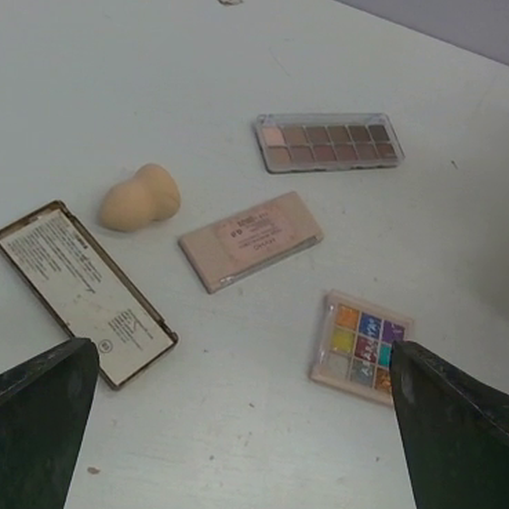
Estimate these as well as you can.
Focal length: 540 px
> Sliding the loose sponge straight sideways in the image until it meets the colourful palette, which direction would it travel: left or right? Answer in JSON.
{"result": "right"}
> If a divider were set up midway between the loose sponge and the colourful palette, which compartment would the loose sponge end up in, from the camera's view: right or left? Answer in JSON.
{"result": "left"}
